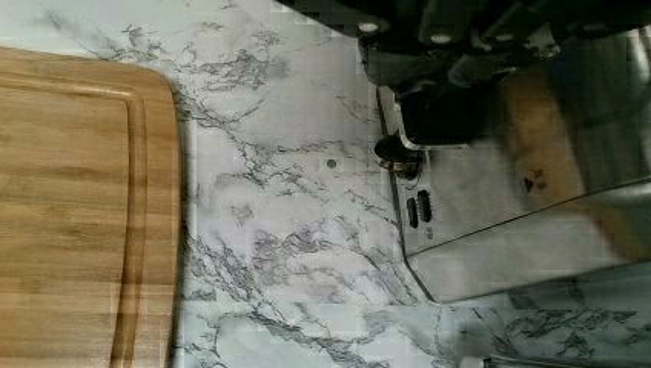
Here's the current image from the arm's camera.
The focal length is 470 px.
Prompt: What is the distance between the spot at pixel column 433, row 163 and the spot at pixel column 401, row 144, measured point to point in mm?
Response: Close to 26 millimetres.

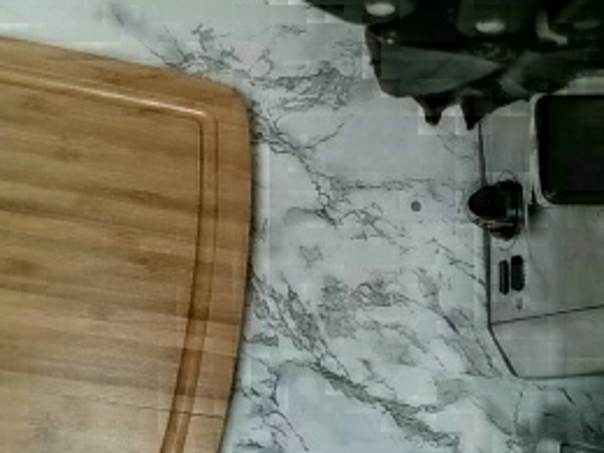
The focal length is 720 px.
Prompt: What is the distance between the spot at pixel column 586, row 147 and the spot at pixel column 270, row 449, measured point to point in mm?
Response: Close to 214 millimetres.

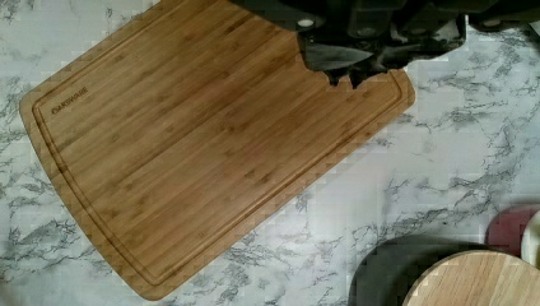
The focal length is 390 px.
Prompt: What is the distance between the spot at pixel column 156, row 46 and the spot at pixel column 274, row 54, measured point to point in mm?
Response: Close to 147 millimetres.

